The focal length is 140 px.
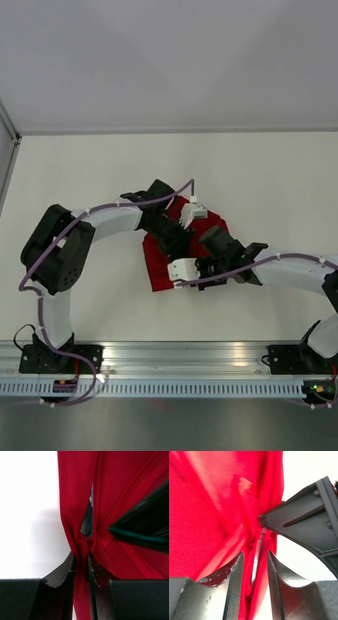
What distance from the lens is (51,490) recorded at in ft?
0.42

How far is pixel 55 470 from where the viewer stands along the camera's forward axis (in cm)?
12.3

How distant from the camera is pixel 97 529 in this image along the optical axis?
149mm

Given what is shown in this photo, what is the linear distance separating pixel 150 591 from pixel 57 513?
0.12 meters

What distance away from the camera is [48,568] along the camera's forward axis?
150 millimetres

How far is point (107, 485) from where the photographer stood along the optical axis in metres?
0.14

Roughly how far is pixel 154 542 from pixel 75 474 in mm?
85

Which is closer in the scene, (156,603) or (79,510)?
(156,603)

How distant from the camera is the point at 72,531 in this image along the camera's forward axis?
13.6cm

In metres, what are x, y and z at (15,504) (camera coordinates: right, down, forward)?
(-0.062, -0.028, 0.121)

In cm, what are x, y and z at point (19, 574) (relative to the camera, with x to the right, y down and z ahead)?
(-6.8, 4.1, 14.3)

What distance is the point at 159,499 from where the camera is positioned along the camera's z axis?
7.9cm

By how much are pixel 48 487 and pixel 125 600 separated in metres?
0.12

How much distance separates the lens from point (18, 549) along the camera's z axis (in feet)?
0.44

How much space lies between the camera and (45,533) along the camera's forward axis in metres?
0.14

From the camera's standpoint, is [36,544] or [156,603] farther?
[36,544]

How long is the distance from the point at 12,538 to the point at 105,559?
0.336 feet

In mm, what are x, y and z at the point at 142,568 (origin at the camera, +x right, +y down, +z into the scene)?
(79, 45, 190)

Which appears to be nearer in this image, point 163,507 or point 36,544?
point 163,507

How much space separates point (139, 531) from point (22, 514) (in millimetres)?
101

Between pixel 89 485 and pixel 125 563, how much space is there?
11.0cm

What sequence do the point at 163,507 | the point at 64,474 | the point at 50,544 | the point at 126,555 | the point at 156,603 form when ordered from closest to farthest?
the point at 156,603
the point at 163,507
the point at 64,474
the point at 50,544
the point at 126,555

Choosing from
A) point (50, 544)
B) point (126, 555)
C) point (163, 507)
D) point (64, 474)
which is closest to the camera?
point (163, 507)
